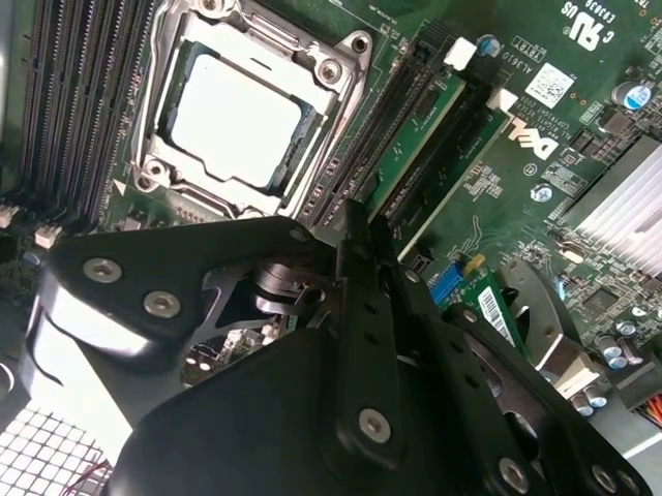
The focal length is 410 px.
I'm checking: the spot at pixel (x=161, y=97) further than 3 in from the camera? Answer: yes
How far from the camera would you say the spot at pixel (x=432, y=33) is (inches)? Answer: I'd estimate 5.5 in.
Identify whichever of the spot at pixel (x=404, y=168) and the spot at pixel (x=431, y=473) lies farther from the camera. Answer: The spot at pixel (x=404, y=168), it's more distant.
Estimate how far from the lens the spot at pixel (x=164, y=137) is. Measure in inches. Answer: It's roughly 6.5 in from the lens.
Is the spot at pixel (x=474, y=67) further away from the camera than the spot at pixel (x=56, y=354)? Answer: yes
Roughly how far is the spot at pixel (x=404, y=168) from the spot at pixel (x=431, y=473) in the actual scene (inches)? Answer: I get 4.3 in.
